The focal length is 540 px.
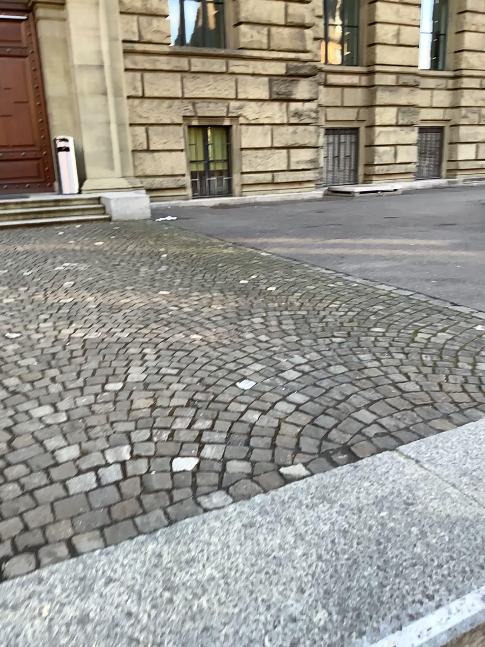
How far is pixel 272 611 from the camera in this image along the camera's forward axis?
1312 mm

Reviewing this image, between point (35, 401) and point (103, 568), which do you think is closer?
point (103, 568)

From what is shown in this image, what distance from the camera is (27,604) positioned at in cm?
136

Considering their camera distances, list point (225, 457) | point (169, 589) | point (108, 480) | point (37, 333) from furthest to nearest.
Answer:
point (37, 333) > point (225, 457) > point (108, 480) > point (169, 589)

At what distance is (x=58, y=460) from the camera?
2.01 metres

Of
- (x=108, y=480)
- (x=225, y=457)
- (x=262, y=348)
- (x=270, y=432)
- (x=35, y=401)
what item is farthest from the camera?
(x=262, y=348)

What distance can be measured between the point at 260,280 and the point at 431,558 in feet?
10.7

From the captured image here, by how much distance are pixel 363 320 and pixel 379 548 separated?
2110 millimetres

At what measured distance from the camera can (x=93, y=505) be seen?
5.73ft

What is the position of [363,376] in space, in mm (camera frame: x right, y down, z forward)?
(607, 299, 2656)

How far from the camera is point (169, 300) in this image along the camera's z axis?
4.03 m

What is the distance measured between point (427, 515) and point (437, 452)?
382mm

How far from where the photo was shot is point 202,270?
194 inches

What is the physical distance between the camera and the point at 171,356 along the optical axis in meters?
2.96

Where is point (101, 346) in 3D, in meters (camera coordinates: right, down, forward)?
(-0.82, 0.17, 3.13)

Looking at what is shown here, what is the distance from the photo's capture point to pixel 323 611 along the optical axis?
131cm

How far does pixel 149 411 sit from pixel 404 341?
1571mm

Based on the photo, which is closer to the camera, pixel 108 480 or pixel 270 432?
pixel 108 480

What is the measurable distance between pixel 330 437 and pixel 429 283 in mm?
2598

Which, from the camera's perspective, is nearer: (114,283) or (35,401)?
(35,401)

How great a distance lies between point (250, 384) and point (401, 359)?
2.80 ft

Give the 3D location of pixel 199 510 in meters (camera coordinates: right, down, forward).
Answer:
(-0.13, 0.62, 1.70)

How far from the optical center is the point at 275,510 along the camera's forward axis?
169 centimetres
